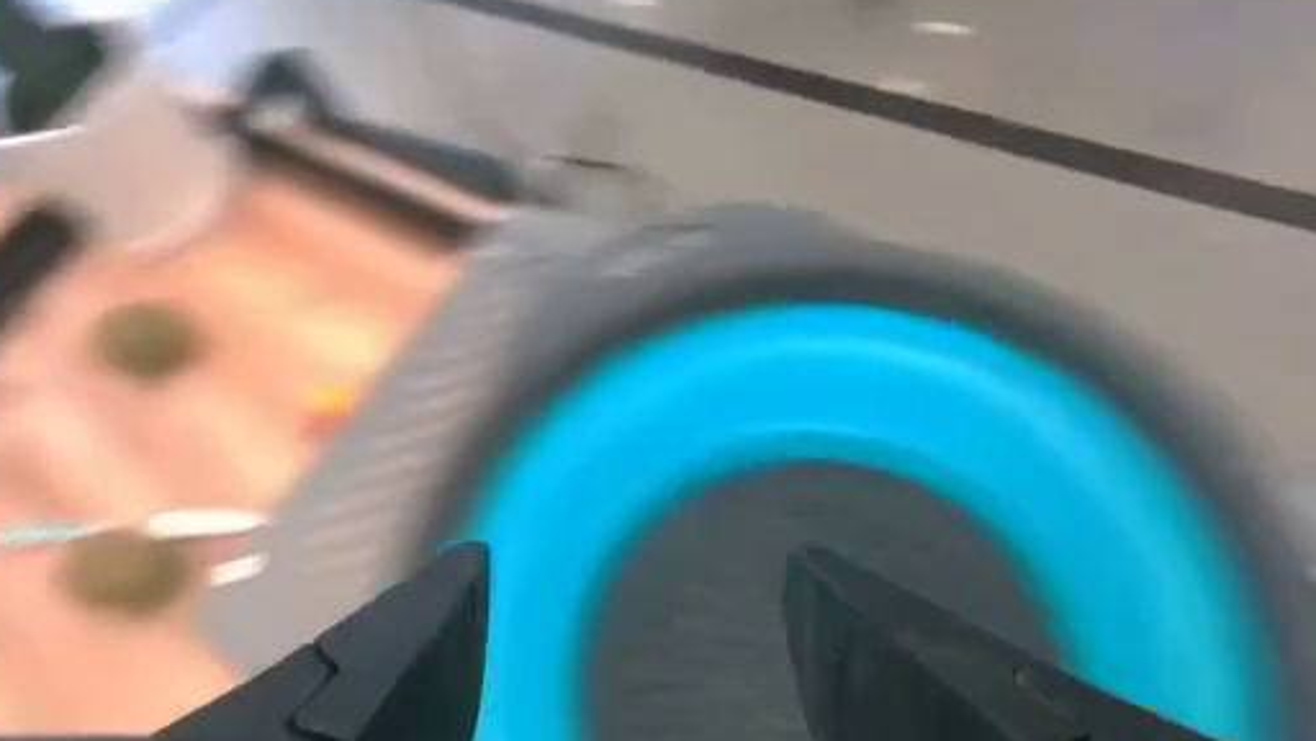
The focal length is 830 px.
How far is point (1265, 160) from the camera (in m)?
1.348
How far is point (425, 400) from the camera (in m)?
0.343
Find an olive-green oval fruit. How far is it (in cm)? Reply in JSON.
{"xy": [127, 569], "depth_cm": 52.2}
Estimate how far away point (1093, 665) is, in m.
0.182
